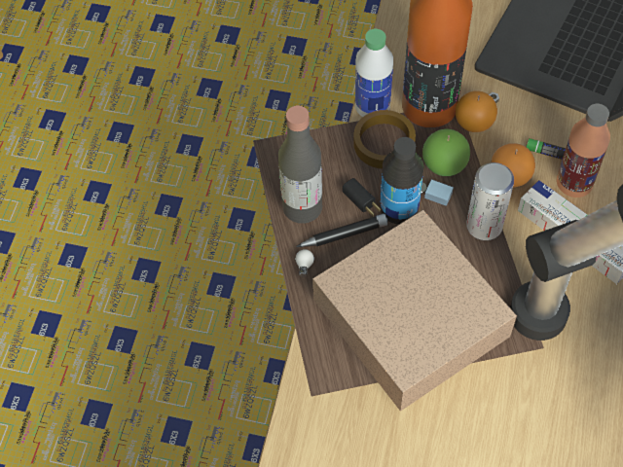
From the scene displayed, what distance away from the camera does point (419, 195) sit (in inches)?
63.43

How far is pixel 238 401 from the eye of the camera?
2386mm

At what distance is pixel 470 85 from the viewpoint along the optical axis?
1.782 metres

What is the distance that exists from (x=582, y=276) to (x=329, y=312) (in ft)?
1.218

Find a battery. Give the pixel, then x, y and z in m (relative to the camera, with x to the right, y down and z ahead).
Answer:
[545,148], at (0.356, -0.130, 1.698)

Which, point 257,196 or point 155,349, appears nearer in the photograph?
point 155,349

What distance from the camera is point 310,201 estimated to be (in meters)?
1.613

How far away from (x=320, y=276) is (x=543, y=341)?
0.324 m

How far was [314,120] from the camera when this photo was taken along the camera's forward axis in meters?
2.753

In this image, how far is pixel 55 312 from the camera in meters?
2.502

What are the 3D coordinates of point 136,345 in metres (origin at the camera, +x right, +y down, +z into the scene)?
(-0.385, 0.247, 2.456)

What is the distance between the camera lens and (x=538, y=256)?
1.397 metres

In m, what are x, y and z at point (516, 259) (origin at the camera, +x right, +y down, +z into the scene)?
(0.298, 0.037, 1.622)

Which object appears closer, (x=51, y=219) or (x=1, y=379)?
(x=1, y=379)

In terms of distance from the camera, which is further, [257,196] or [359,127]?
[257,196]

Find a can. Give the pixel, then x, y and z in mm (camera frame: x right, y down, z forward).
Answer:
(490, 200), at (246, -45, 1540)

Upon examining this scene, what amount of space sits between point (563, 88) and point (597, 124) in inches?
9.52

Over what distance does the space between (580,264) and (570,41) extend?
0.546 meters

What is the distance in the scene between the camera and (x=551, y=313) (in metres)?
1.520
